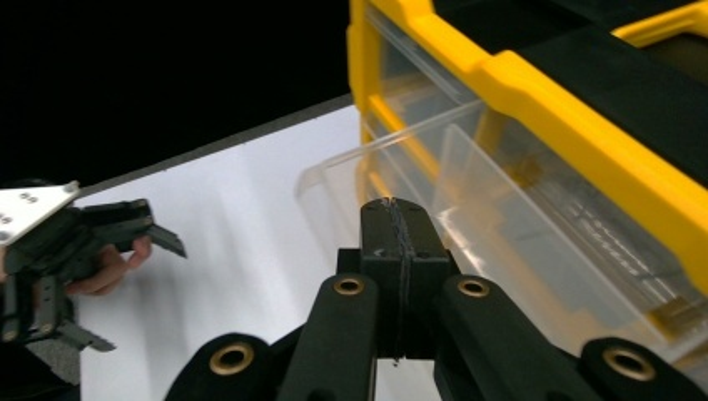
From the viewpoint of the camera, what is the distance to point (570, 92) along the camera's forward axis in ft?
0.475

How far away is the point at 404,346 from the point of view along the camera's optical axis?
8.4cm

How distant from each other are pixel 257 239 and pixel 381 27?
1.066 feet

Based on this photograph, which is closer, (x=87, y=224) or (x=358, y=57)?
(x=358, y=57)

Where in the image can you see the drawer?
(466,201)

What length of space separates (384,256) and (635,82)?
139 mm

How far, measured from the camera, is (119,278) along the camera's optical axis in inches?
15.03

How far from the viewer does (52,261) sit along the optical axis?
0.991 ft

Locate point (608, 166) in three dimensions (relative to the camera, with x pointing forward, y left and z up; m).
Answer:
(0.127, -0.090, 0.012)

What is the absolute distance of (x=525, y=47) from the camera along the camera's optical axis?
0.534 ft

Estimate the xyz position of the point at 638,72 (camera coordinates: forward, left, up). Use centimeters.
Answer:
(15.0, -11.9, 5.3)

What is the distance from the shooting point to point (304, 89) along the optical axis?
115.5cm

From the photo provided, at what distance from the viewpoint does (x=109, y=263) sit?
1.230 ft

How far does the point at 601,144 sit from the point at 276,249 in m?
0.396

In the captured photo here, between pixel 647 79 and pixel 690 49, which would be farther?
pixel 690 49

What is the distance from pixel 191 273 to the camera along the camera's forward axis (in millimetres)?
450

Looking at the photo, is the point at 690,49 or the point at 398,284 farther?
the point at 690,49

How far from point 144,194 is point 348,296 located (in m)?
0.546
